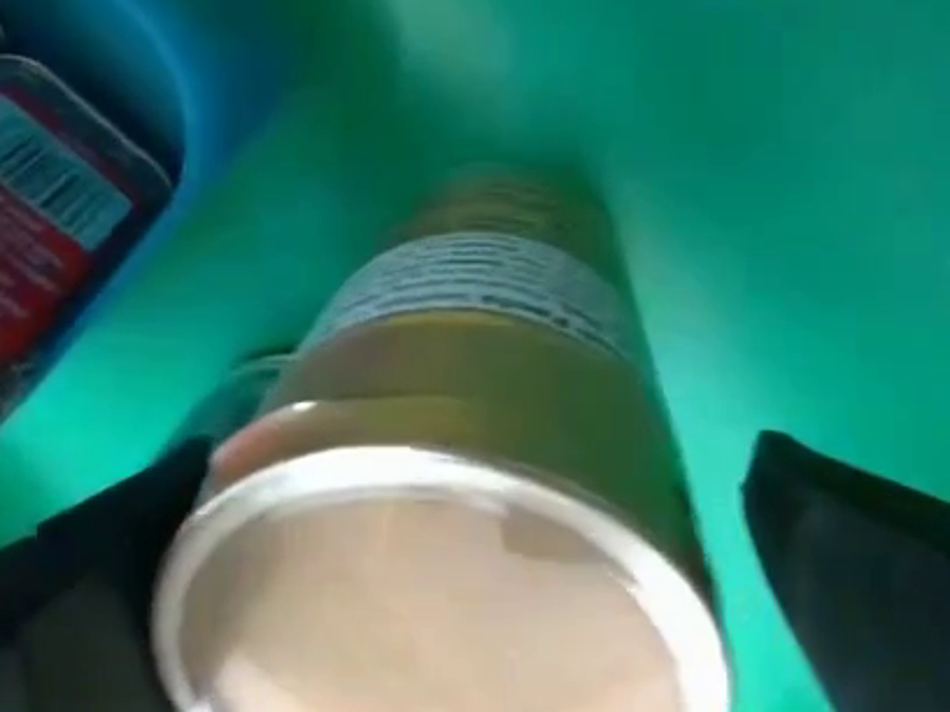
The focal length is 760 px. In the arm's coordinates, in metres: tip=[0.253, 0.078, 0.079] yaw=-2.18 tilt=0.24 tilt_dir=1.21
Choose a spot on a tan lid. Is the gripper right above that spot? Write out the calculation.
Tan lid: at (417, 608)
Spot straight below the gripper: (486, 476)
Gap right in the picture ≈ -0.001 m
Gap up in the picture ≈ 0.008 m, after correcting for the viewing angle (in raw pixels, the point is below the landing spot)
Picture right, in the arm's axes = (cos(yaw), sin(yaw)) = (cos(-2.18), sin(-2.18)) = (-0.572, -0.820)
Picture up, in the arm's axes = (-sin(yaw), cos(yaw)) = (0.820, -0.572)
Move = gap right × picture right + gap up × picture up = -0.001 × (-0.572, -0.820) + 0.008 × (0.820, -0.572) = (0.007, -0.004) m
Target = tip + move = (0.253, 0.078) + (0.007, -0.004) = (0.260, 0.074) m
Distance to move = √(0.007² + (-0.004)²) = 0.008 m
Lined up (within 0.02 m)? 0.008 < 0.02, so yes
